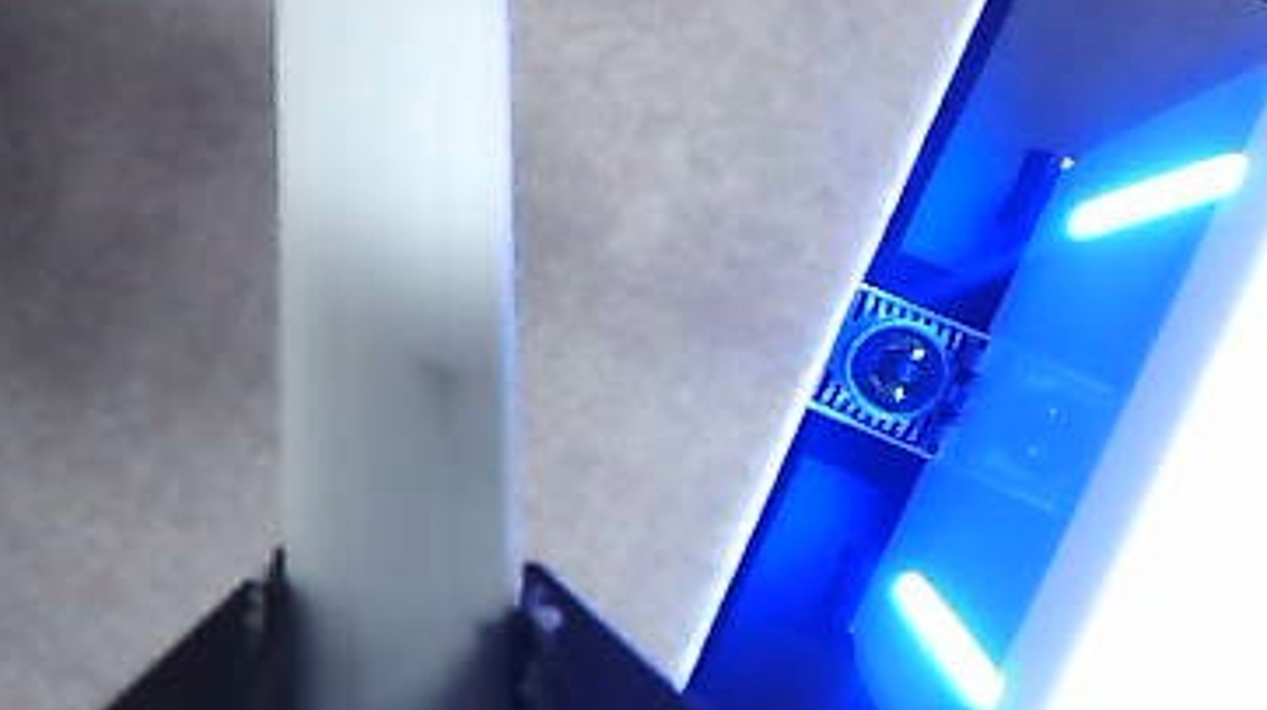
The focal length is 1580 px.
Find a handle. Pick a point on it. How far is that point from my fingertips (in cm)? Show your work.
Where the fingertips would meet: pixel (400, 620), depth ≈ 13.3 cm
Handle: pixel (393, 159), depth ≈ 11.6 cm
Ahead = object depth - fingertip depth = 11.6 - 13.3 = -1.7 cm
Right of the fingertips ≈ 0.0 cm
Down from the fingertips ≈ -3.7 cm
Distance = √(ahead² + right² + down²) = √((-1.7)² + 0.0² + (-3.7)²) = 4.1 cm
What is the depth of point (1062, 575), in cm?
24.6
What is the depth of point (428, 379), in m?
0.12
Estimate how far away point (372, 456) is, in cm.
11.7
